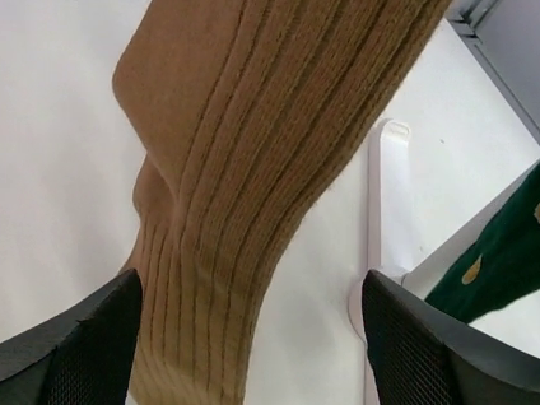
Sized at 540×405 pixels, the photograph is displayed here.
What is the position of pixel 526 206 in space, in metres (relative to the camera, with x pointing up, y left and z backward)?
(-0.002, -0.108, -0.212)

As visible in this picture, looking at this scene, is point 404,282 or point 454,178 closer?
point 404,282

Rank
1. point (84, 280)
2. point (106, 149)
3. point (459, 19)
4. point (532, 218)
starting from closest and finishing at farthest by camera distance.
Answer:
1. point (532, 218)
2. point (84, 280)
3. point (106, 149)
4. point (459, 19)

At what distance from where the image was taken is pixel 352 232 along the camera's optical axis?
1.314 feet

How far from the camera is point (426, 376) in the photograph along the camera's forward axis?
0.304 feet

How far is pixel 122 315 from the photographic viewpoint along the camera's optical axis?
12.1 centimetres

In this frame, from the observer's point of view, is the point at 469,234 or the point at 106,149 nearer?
the point at 469,234

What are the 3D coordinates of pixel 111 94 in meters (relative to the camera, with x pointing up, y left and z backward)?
(0.085, 0.126, -0.398)

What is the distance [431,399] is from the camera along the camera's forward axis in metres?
0.090

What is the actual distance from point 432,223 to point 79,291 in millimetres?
294

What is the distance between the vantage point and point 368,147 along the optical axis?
462mm

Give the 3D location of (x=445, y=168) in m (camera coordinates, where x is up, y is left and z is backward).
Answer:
(0.032, -0.169, -0.487)

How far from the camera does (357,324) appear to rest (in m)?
0.349

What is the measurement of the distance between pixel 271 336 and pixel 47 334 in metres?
0.245

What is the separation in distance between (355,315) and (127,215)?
0.173m

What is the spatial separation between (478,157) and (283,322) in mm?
301

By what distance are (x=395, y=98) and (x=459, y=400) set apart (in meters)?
0.485

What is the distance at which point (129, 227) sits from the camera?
33.7cm

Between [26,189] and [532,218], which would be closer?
[532,218]

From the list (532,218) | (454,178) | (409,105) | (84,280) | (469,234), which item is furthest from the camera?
(409,105)

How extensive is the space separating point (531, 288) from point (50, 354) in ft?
0.650

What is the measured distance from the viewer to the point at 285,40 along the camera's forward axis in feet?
0.380

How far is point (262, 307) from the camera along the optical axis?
1.104 feet
